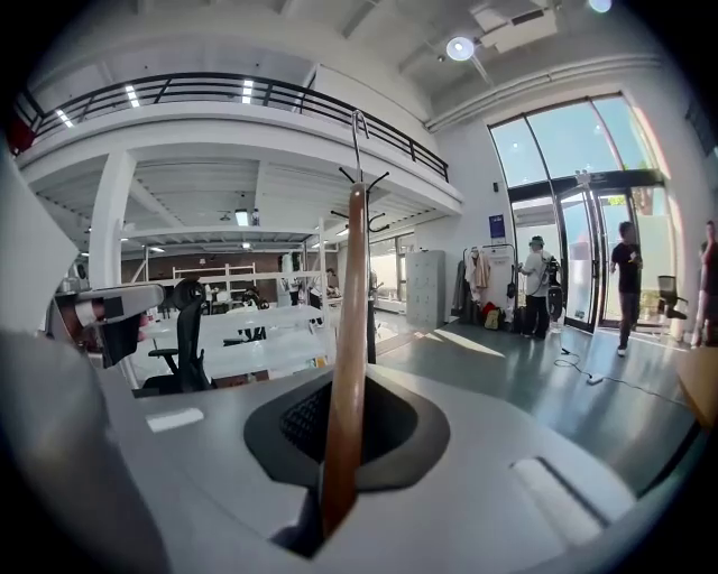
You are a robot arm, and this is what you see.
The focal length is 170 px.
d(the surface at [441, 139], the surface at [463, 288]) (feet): 12.0
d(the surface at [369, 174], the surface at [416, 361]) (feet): 7.9
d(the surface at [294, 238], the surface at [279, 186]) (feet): 3.9
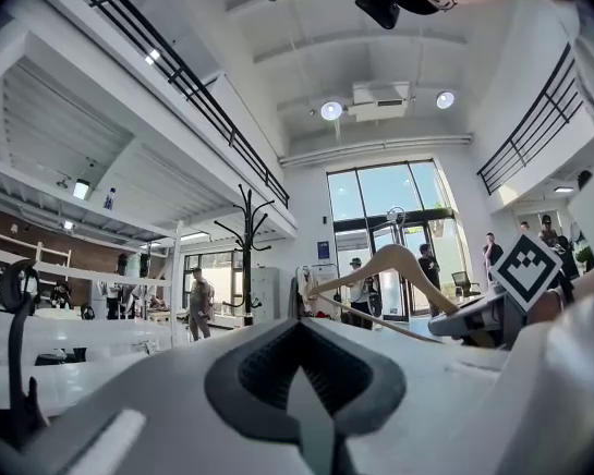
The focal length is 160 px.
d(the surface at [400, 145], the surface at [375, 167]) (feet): 3.2
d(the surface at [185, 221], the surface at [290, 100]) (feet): 13.1
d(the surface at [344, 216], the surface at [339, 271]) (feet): 4.9
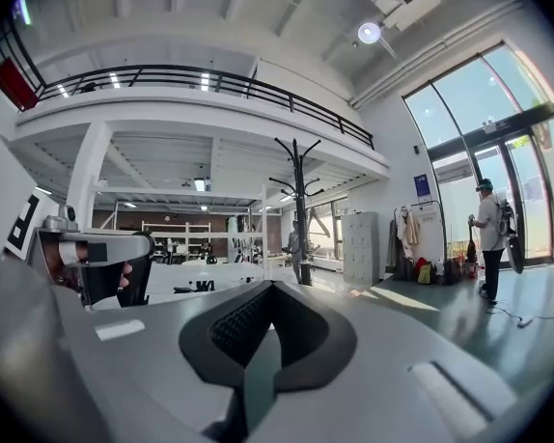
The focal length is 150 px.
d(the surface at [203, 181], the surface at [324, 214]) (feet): 13.1
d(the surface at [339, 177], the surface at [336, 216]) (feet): 4.8
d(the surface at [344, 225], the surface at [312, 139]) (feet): 8.3
